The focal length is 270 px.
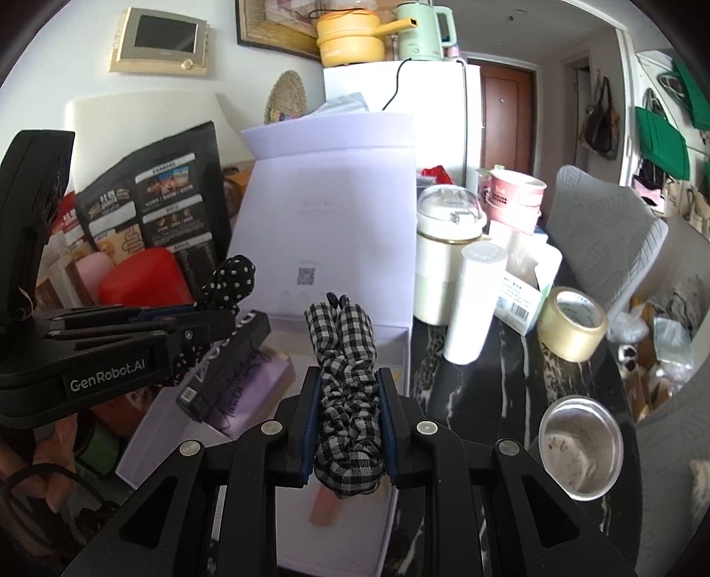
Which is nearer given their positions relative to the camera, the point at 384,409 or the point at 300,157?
the point at 384,409

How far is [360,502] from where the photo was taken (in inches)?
6.98

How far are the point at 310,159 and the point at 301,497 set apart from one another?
374 mm

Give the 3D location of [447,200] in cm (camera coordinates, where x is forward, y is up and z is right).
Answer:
(26.1, 10.8, 10.5)

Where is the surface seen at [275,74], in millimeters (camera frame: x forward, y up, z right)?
(571, 670, -214)

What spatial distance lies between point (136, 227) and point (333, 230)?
0.252 m

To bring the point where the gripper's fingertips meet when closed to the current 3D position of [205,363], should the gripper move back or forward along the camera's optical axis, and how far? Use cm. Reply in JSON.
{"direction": "forward", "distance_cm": 7.1}

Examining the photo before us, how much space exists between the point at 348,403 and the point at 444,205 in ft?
0.764

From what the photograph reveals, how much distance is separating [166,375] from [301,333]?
202 mm

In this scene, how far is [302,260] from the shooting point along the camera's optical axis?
28.8 centimetres

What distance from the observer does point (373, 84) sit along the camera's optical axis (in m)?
0.644

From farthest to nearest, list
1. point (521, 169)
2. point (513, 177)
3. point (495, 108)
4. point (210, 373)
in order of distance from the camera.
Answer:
point (521, 169), point (495, 108), point (513, 177), point (210, 373)

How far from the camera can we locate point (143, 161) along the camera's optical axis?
230 millimetres

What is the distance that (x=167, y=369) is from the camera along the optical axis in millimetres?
89

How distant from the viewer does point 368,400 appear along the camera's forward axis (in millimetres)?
100

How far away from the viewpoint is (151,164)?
0.236 m

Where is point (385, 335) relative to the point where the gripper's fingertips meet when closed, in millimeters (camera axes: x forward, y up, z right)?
(136, 5, 35)

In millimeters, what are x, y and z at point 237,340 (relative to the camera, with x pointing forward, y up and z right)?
(225, -33, -98)

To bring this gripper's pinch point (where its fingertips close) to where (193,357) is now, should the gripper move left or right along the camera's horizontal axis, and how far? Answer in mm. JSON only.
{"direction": "left", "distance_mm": 94}

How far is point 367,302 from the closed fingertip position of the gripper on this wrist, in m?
0.143

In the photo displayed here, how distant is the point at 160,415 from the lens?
201 mm

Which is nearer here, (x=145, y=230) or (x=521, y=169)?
(x=145, y=230)

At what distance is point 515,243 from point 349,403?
323mm

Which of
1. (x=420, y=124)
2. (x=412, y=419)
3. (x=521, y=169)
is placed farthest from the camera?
(x=521, y=169)

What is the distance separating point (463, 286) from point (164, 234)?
0.342 metres

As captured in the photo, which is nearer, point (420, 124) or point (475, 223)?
point (475, 223)

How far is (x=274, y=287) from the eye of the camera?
28.8cm
